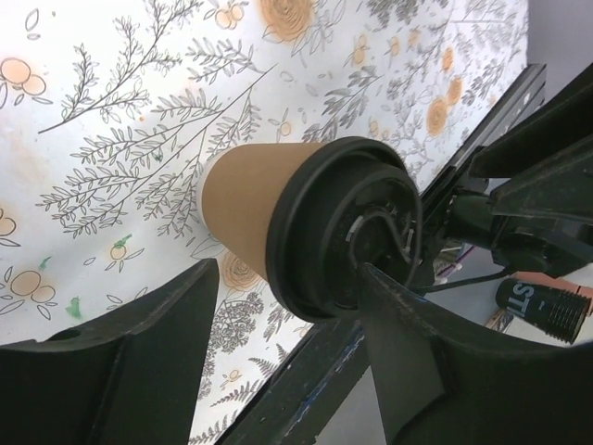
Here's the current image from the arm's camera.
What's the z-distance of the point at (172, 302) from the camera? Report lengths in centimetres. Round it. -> 10
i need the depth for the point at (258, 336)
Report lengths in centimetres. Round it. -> 29
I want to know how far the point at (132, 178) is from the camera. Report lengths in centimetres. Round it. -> 19
